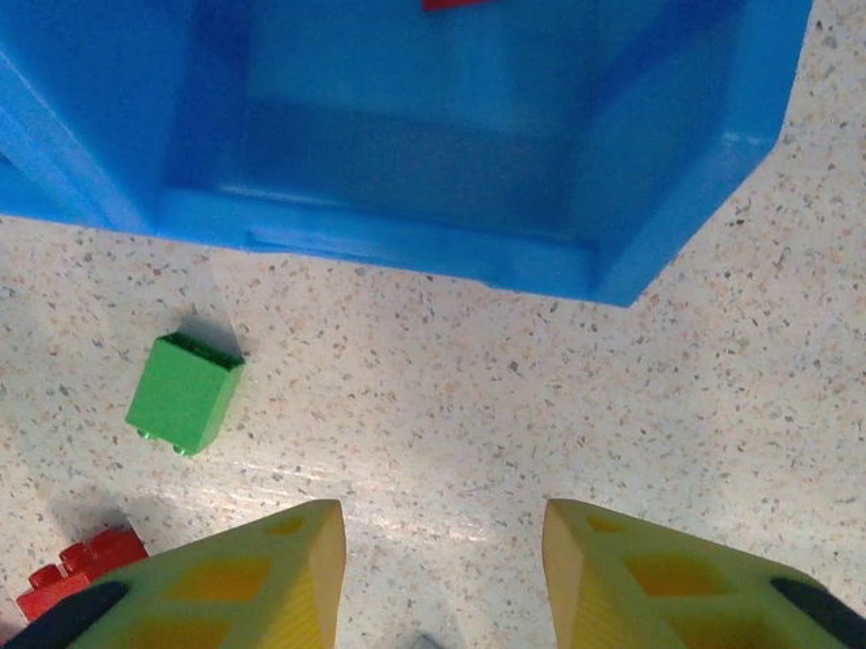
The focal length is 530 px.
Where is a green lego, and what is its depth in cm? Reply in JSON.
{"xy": [187, 381], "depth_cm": 20.4}
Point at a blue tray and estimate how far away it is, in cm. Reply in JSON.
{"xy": [521, 145], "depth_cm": 19.7}
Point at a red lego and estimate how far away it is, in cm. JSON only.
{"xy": [112, 548], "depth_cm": 21.9}
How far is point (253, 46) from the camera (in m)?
0.195
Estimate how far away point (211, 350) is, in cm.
21.4
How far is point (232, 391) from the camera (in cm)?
21.7
